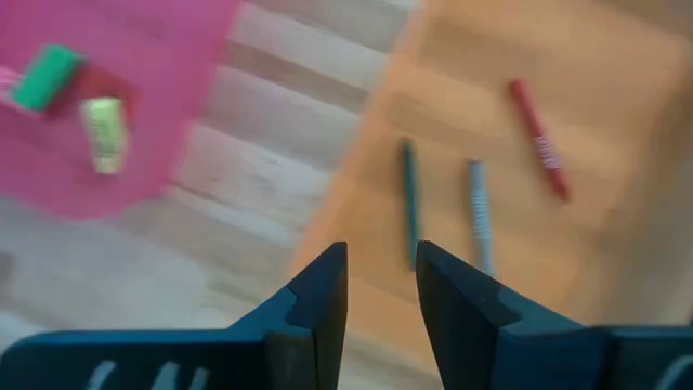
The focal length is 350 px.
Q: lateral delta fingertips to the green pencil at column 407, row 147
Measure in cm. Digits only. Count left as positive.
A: -2.5
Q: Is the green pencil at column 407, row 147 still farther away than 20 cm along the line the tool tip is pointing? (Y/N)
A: N
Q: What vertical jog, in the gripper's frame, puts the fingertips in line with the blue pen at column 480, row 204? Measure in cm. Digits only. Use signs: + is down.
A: 3.1
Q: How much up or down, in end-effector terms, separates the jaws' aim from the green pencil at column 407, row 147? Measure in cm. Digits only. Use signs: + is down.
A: -0.3
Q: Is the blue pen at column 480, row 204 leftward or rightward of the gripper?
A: right
